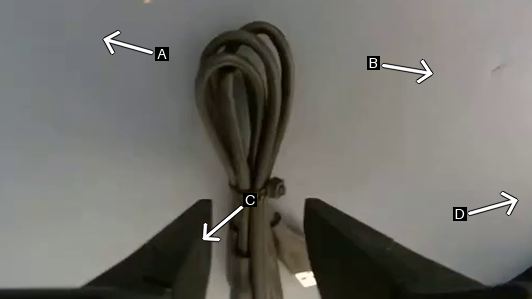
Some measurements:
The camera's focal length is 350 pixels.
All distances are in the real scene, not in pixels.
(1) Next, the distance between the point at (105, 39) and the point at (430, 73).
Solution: From the point at (105, 39) to the point at (430, 73) it is 123 mm.
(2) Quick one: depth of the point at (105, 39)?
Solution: The point at (105, 39) is at a depth of 108 mm.
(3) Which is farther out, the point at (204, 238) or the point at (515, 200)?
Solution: Depth comparison of the point at (204, 238) and the point at (515, 200): the farther is the point at (515, 200).
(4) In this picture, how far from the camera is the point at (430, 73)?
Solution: The depth of the point at (430, 73) is 145 mm.
